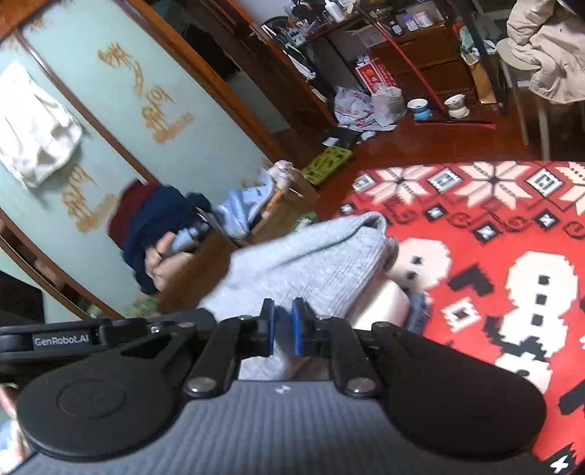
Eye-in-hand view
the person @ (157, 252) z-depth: 1.40 m
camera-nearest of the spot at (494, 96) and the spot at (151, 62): The spot at (494, 96)
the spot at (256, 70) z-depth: 2.33 m
